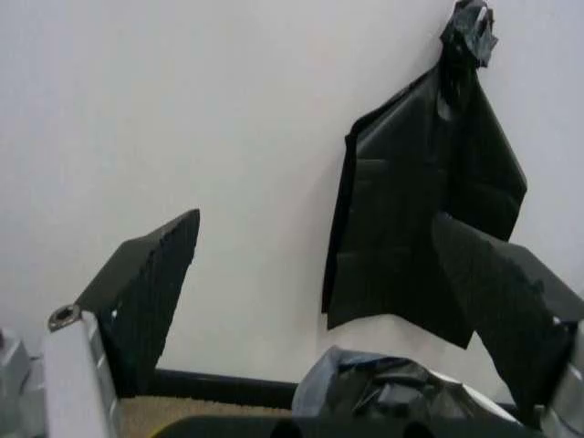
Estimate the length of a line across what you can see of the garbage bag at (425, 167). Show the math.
Real size ≈ 29.1 cm
Edges: (346, 155), (526, 183)
Size in the image = √((526 - 346)² + (183 - 155)²) = 182 px
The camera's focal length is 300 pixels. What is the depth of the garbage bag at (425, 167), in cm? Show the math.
Depth = focal length · real size / size in the image = 300 · 29.1 / 182 = 48.0 cm
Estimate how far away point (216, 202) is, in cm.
50.1
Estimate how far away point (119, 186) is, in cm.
47.5
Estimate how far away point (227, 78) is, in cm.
44.7
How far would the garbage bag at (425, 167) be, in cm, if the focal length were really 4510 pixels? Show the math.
Depth = focal length · real size / size in the image = 4510 · 29.1 / 182 = 721.1 cm
